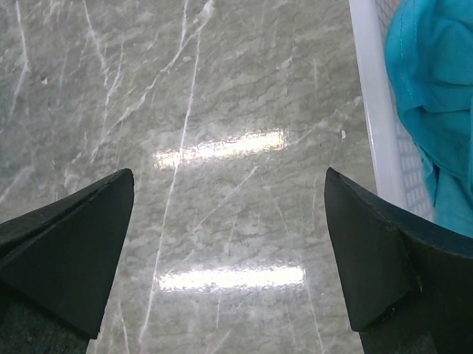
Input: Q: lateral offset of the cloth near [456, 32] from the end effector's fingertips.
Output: Just about 13.4 cm to the right.
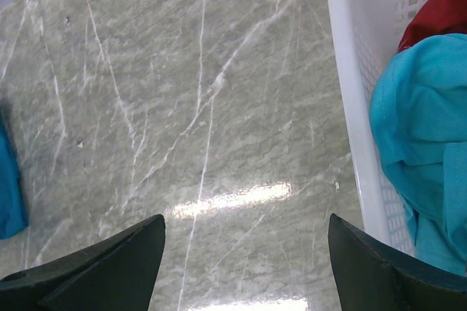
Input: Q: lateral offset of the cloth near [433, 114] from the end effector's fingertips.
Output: Just about 13.0 cm to the right.
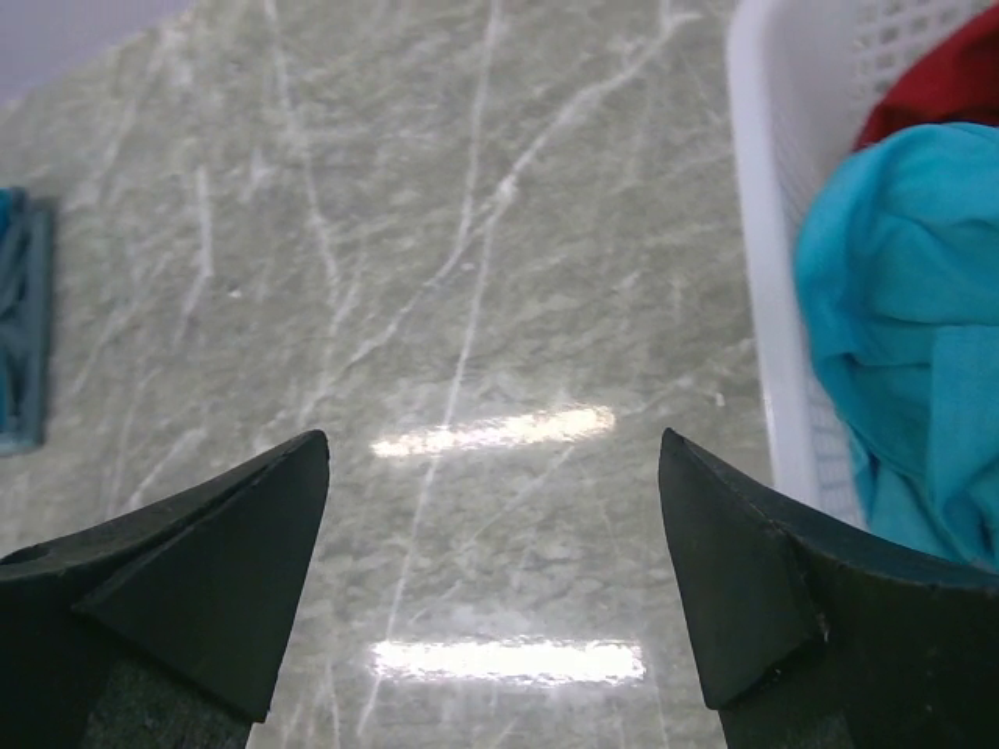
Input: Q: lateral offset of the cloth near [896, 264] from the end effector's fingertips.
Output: Just about 15.0 cm to the right.
